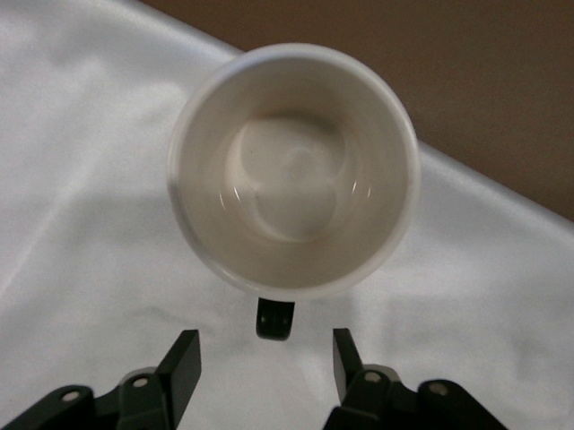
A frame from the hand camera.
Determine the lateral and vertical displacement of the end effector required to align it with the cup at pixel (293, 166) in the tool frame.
1.4 cm right / 8.4 cm up.

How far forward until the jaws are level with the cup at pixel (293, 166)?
About 5.5 cm.

